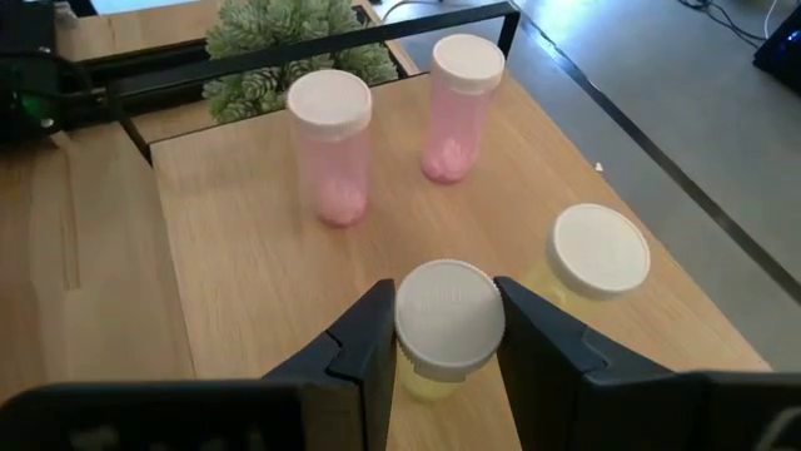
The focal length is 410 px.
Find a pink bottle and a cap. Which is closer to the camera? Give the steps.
Pink bottle: at (468, 58), depth ≈ 14.6 cm
Cap: at (448, 306), depth ≈ 9.5 cm
Comparison: 9.5 < 14.6
Closer to the camera: cap
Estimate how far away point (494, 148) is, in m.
0.208
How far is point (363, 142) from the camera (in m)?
0.138
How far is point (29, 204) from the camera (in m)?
0.332
